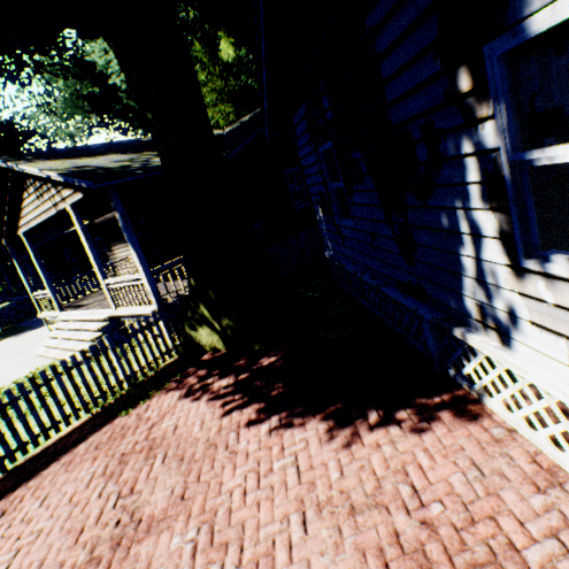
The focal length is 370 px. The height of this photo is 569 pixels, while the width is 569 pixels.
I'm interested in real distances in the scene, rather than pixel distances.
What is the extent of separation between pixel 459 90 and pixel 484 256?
141cm

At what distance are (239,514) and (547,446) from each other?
10.2ft

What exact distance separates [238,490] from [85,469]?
2.86m

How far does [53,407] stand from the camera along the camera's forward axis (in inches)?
323

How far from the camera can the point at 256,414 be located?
18.4ft

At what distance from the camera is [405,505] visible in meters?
3.54

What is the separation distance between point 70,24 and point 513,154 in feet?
28.6

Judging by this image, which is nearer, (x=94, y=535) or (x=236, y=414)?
(x=94, y=535)

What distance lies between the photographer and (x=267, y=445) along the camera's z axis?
16.0 ft

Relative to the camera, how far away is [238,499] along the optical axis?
4.15 m

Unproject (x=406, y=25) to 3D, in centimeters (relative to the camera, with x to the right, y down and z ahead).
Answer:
(107, -230, 329)

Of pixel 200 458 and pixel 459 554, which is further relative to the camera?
pixel 200 458

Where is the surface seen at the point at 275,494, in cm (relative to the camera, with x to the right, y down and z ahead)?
(-12, 229, 407)

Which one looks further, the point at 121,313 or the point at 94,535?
the point at 121,313

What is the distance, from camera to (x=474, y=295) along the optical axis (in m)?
3.77

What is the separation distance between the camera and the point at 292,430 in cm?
502

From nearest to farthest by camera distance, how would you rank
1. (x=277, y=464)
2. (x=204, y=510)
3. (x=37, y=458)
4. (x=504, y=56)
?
(x=504, y=56) → (x=204, y=510) → (x=277, y=464) → (x=37, y=458)

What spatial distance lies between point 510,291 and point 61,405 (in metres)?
7.48

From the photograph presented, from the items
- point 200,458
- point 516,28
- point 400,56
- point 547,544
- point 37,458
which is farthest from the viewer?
point 37,458

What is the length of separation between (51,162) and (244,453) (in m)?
9.98

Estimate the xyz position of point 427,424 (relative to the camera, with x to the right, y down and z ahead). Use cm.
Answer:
(163, 163, 443)

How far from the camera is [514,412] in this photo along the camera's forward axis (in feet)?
13.1

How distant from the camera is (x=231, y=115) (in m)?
20.5
